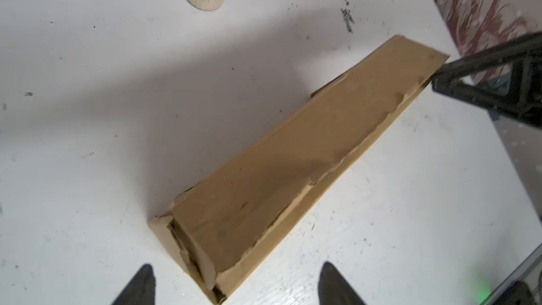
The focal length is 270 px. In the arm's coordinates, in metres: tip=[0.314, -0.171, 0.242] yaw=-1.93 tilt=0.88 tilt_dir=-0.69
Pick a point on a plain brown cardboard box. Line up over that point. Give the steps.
Plain brown cardboard box: at (225, 223)
Where the gripper would land: (194, 260)
Error right in the image ≈ 0.016 m
Error up in the image ≈ 0.017 m
Image right, in the arm's axes = (cos(yaw), sin(yaw)) = (cos(-1.93), sin(-1.93)) = (-0.352, -0.936)
Image up, in the arm's axes = (-sin(yaw), cos(yaw)) = (0.936, -0.352)
Move = error right × image right + error up × image up = 0.016 × (-0.352, -0.936) + 0.017 × (0.936, -0.352) = (0.010, -0.021) m
New position = tip + move = (0.314, -0.171) + (0.010, -0.021) = (0.324, -0.192) m
Distance to move = √(0.010² + (-0.021)²) = 0.023 m
Lined up before moving (within 0.02 m)? 0.023 ≥ 0.02, so no
